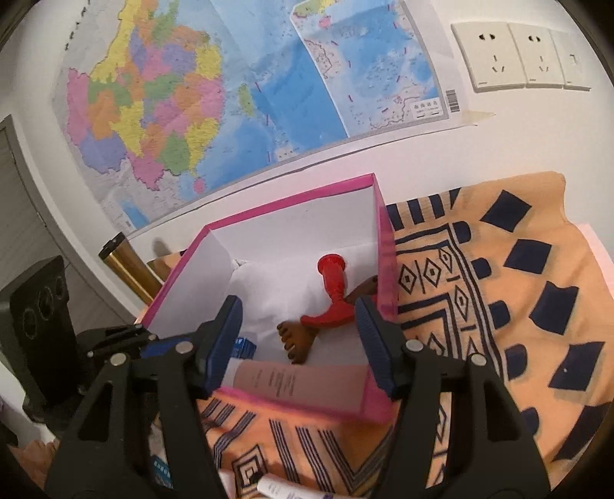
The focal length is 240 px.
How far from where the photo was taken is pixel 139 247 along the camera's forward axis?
0.65 metres

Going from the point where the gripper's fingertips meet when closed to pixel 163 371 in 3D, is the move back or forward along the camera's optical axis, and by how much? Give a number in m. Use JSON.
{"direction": "back", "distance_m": 0.070}

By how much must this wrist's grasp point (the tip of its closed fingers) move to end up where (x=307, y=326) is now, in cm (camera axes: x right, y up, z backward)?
(1.0, -5.6, -11.6)

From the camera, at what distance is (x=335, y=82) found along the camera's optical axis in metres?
0.23

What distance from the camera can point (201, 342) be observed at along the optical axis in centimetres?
7.8

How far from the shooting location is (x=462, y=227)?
0.25 metres

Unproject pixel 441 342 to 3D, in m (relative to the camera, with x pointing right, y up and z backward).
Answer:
(0.138, -0.098, -0.181)

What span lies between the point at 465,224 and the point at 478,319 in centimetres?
13.1

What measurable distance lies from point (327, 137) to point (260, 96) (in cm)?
10.4

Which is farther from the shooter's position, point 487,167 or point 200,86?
point 200,86

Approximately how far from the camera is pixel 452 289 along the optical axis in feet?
0.71

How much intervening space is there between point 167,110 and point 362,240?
377mm

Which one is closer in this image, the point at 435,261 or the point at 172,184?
the point at 435,261

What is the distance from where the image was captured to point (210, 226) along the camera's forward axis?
387mm

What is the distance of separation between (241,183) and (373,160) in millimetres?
206

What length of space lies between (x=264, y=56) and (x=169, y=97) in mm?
179

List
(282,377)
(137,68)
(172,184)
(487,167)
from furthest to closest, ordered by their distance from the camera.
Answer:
(172,184) > (137,68) > (487,167) > (282,377)

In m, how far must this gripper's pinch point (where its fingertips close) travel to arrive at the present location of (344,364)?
0.13

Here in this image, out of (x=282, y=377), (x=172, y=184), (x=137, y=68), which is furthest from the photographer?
(x=172, y=184)

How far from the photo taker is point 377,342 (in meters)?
0.08

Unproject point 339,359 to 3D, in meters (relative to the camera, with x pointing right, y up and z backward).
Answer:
(0.043, -0.123, -0.219)

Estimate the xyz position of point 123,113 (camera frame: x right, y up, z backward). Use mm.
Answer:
(-351, 258, -327)

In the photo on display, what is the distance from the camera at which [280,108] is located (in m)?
0.27

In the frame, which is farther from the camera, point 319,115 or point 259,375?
point 319,115

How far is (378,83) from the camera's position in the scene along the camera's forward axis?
21.4 cm

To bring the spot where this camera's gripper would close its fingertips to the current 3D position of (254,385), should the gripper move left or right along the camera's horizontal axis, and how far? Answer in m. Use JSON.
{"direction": "left", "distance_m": 0.042}

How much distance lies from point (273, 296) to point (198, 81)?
34.0cm
